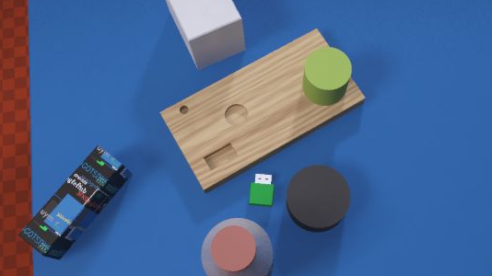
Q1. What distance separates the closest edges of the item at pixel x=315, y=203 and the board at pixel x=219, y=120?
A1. 3 cm.

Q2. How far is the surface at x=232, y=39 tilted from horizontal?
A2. 90°.

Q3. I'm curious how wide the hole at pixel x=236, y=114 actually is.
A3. 2 cm.

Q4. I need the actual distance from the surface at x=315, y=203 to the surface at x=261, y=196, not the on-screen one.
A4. 5 cm.

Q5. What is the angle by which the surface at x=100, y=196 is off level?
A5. 89°.

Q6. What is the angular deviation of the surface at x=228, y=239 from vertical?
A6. 90°.

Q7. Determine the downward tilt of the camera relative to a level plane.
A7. 71°.

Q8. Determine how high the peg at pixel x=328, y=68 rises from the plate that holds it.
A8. 4 cm.

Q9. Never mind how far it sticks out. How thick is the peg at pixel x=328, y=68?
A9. 4 cm.

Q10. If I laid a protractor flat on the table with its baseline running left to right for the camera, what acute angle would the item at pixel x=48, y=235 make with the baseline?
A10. 52°.

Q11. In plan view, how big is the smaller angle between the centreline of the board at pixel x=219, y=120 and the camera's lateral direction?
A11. 30°.

